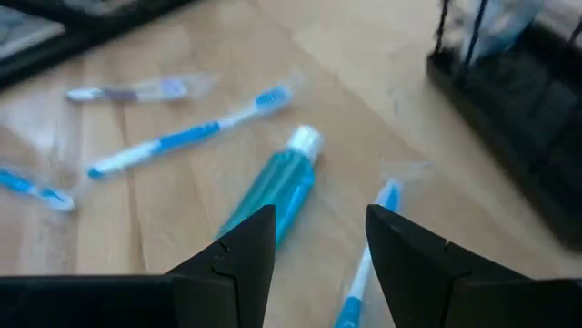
What's the lateral misalignment of the blue-and-white toothbrush at 55,199 relative to the jaws? Report lengths in inches. Roughly is fine.
=> left: 8
gripper-frame offset to the white cap at 306,140? Report lengths in inches. Roughly is fine.
=> left: 0, up: 0 and forward: 3
Determine the axial distance between the fingertips and the blue-and-white toothbrush at 55,199. Report lengths in inches. Roughly is fine. Just the number.
=> 4
